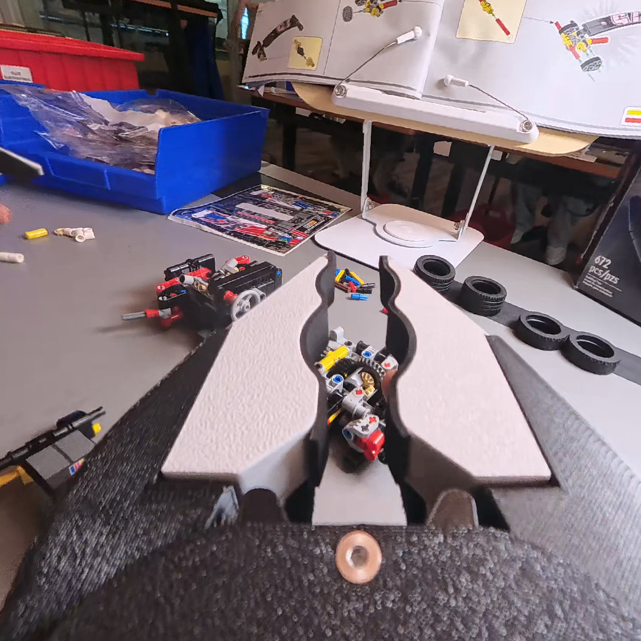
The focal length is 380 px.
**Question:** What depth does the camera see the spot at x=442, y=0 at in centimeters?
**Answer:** 33.3

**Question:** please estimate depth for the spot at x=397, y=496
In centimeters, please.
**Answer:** 20.5

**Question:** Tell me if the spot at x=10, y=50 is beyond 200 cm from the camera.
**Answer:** No

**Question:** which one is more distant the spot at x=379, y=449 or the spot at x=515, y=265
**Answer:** spot at x=515, y=265

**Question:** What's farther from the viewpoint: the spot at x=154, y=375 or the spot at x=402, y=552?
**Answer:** spot at x=154, y=375

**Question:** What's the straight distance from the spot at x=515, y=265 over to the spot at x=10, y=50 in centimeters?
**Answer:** 87.3

